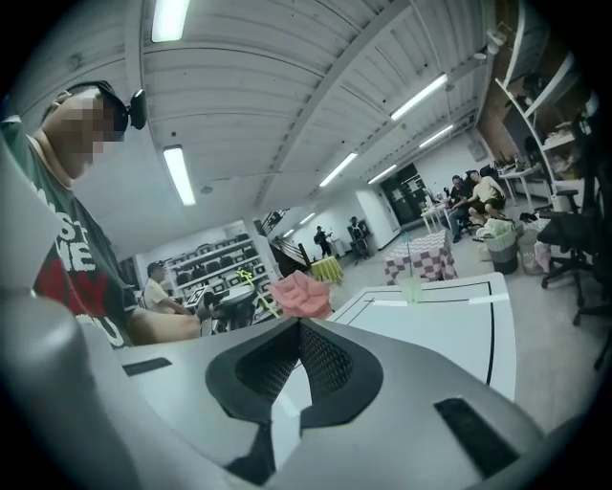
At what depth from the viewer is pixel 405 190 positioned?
4.829 m

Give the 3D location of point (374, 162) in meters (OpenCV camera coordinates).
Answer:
(2.441, -2.894, 4.342)

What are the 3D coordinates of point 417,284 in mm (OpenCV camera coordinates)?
(379, 133, 403)

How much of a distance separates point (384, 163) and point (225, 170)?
5130 mm

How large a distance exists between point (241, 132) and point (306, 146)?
4.429 ft

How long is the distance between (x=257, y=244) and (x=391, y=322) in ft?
11.988

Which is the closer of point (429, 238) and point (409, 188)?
point (429, 238)

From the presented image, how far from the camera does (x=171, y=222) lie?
253.8 cm

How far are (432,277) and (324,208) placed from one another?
14.707 feet

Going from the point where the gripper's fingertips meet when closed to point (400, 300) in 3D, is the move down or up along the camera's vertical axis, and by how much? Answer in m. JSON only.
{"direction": "down", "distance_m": 0.155}

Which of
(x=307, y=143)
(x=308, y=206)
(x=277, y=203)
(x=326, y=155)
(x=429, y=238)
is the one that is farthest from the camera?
(x=308, y=206)

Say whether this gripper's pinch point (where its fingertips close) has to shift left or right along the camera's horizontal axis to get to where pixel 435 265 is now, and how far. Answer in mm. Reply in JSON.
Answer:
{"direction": "right", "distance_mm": 1158}

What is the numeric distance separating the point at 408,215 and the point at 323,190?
3.642 meters

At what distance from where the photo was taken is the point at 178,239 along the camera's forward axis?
3331mm

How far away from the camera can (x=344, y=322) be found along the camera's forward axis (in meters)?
0.504

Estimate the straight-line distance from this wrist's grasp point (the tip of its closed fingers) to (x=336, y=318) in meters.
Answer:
0.547

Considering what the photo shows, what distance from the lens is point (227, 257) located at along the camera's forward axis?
311.6 centimetres

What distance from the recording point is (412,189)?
464.2cm

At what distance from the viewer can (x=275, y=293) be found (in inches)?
79.85

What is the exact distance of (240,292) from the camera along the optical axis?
0.976 ft

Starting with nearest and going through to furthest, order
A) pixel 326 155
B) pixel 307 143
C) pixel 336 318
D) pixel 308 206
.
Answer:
pixel 336 318 → pixel 307 143 → pixel 326 155 → pixel 308 206

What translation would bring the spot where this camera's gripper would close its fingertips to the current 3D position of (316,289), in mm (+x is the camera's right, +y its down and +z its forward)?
(179, 602, 1963)

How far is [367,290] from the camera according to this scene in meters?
0.689

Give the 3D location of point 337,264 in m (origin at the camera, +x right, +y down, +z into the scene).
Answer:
(0.819, 0.489, 3.541)

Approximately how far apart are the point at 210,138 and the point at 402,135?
183.74 inches

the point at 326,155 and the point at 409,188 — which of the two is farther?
the point at 409,188

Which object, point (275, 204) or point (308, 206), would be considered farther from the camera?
point (308, 206)
